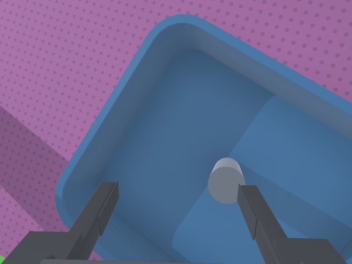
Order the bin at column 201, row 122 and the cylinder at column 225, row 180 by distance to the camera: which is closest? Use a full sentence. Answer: Of the bin at column 201, row 122 and the cylinder at column 225, row 180, the camera is closer to the cylinder.
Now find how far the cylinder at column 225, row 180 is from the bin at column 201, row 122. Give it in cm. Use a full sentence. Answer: Taking depth into account, the bin at column 201, row 122 and the cylinder at column 225, row 180 are 8.4 cm apart.
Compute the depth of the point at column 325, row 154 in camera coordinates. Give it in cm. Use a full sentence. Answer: The range from the camera to the point at column 325, row 154 is 20.8 cm.
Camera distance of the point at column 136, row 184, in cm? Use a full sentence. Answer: The distance from the camera to the point at column 136, row 184 is 24.6 cm.
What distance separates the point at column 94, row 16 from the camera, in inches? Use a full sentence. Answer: The point at column 94, row 16 lies at roughly 10.4 in from the camera.
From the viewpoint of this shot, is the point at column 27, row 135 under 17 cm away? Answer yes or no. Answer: No.
